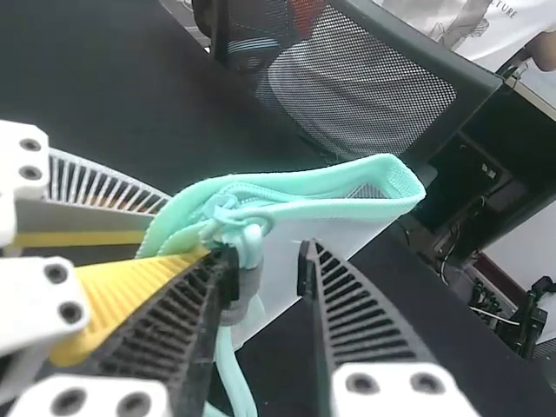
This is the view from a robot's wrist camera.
[request] Is the surface at (83, 45) nearer to the point the photo was taken from than the surface at (253, 277)?
[reply] No.
[request] Please identify which of the surface at (406, 393) and the surface at (401, 122) is nearest the camera.
[reply] surface at (406, 393)
[request] Need to know if the surface at (54, 214) is further from the camera than the surface at (377, 135).
[reply] No.
[request] Distance of the surface at (253, 277) relative to the surface at (334, 111), in metres? Leave out the unit.
[reply] 0.613
[request] Find the depth of the surface at (334, 111). Measure in metres. Leave out the unit.
[reply] 0.710
